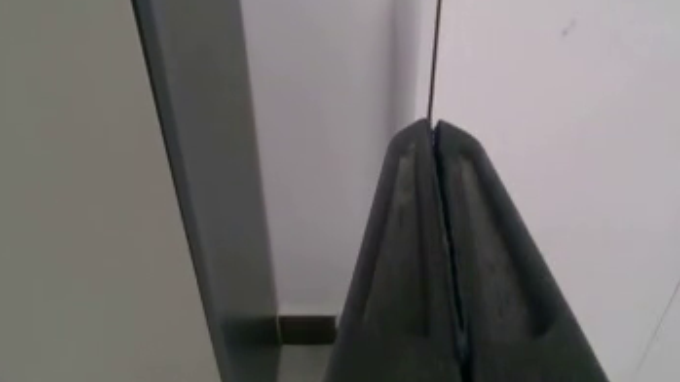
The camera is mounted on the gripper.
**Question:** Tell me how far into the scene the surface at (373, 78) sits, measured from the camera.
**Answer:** about 70.4 cm

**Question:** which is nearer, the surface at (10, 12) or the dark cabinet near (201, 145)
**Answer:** the surface at (10, 12)

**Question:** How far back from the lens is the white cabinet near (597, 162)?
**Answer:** about 45.1 cm

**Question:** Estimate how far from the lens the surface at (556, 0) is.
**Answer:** about 37.4 cm

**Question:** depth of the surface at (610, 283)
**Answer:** about 53.7 cm

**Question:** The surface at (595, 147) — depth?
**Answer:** about 44.1 cm

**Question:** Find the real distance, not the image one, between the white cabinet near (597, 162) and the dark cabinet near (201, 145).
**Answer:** about 29.6 cm

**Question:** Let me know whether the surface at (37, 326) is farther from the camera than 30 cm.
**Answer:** yep

